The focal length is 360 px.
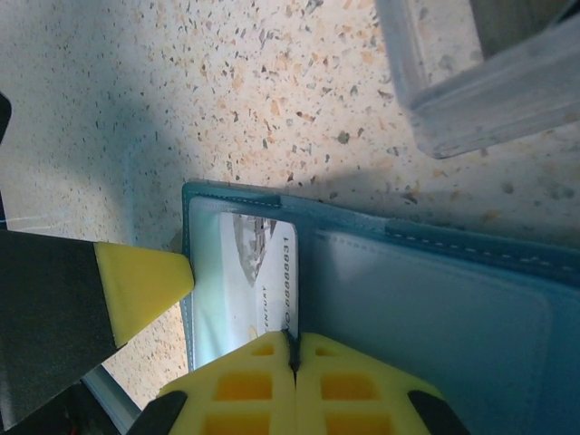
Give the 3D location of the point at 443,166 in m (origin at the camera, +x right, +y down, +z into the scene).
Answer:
(0.034, -0.012, 0.079)

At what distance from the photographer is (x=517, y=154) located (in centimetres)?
6.9

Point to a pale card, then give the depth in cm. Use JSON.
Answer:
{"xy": [258, 272], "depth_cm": 10.9}

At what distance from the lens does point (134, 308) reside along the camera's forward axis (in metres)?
0.120

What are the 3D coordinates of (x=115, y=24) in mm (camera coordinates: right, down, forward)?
(-87, -98, 174)

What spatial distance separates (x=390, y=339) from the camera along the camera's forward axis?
8.8cm

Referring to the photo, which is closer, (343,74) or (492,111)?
(492,111)

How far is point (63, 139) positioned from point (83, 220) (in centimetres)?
6.2

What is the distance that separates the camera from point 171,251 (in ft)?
0.568

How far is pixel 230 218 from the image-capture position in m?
0.122

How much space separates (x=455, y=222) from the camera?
80 mm

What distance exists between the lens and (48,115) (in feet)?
0.901

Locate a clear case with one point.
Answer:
[471, 91]

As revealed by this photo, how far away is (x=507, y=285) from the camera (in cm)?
6.8

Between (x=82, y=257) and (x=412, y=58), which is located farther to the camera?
(x=82, y=257)

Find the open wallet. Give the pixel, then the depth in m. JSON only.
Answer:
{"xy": [435, 308], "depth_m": 0.079}

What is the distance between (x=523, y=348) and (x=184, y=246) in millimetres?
126

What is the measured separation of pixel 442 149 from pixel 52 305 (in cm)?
12.0

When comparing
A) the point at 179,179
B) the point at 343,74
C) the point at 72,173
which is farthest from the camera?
the point at 72,173

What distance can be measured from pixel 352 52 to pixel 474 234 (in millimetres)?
54
